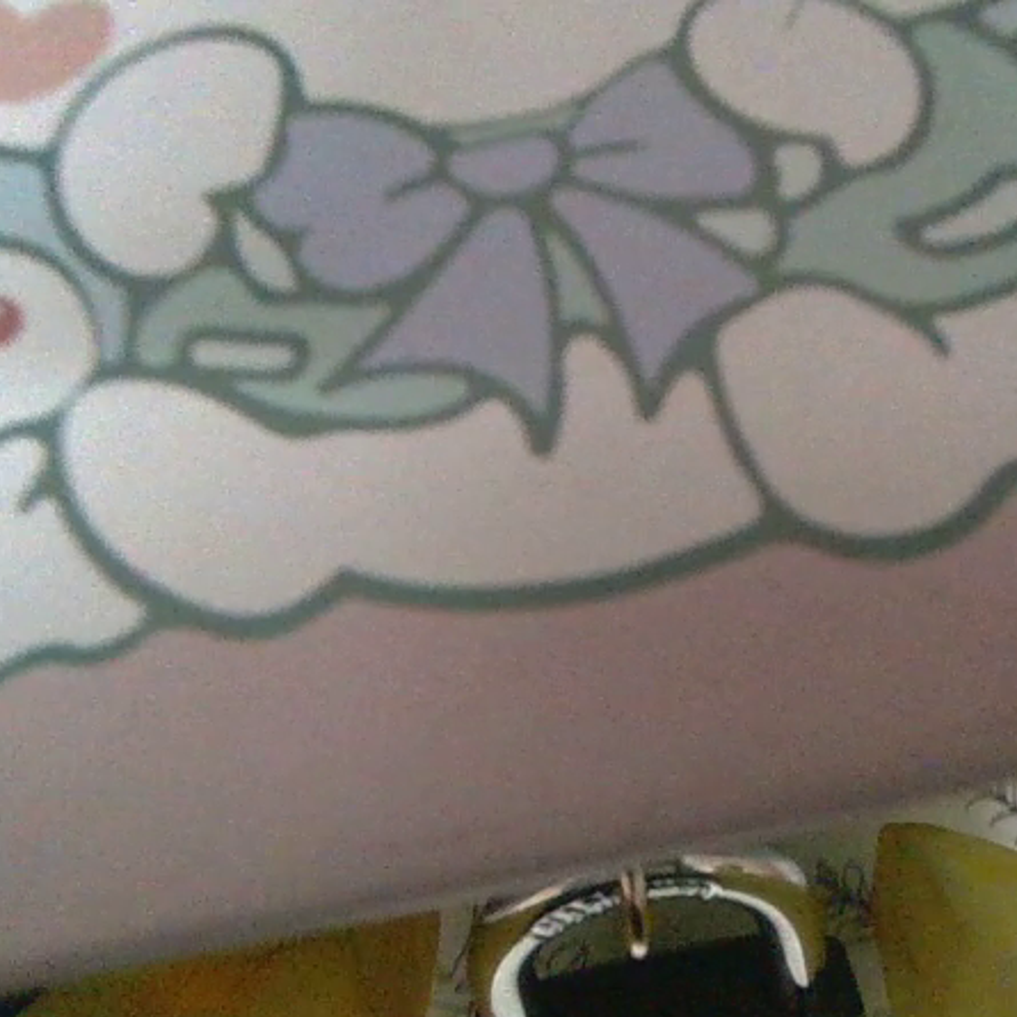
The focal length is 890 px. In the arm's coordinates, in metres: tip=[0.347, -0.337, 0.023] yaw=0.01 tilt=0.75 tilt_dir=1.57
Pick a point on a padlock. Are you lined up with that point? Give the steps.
Padlock: pixel (759, 1011)
Going straight down, the gripper lands at: (655, 875)
Error right in the picture ≈ 0.010 m
Error up in the picture ≈ -0.012 m
Picture right, in the arm's axes = (cos(yaw), sin(yaw)) = (cos(0.01), sin(0.01)) = (1.000, 0.010)
Picture up, in the arm's axes = (-sin(yaw), cos(yaw)) = (-0.010, 1.000)
Move = error right × picture right + error up × picture up = 0.010 × (1.000, 0.010) + (-0.012) × (-0.010, 1.000) = (0.010, -0.012) m
Target = tip + move = (0.347, -0.337) + (0.010, -0.012) = (0.357, -0.349) m
Distance to move = √(0.010² + (-0.012)²) = 0.016 m
Lined up (within 0.02 m)? 0.016 < 0.02, so yes
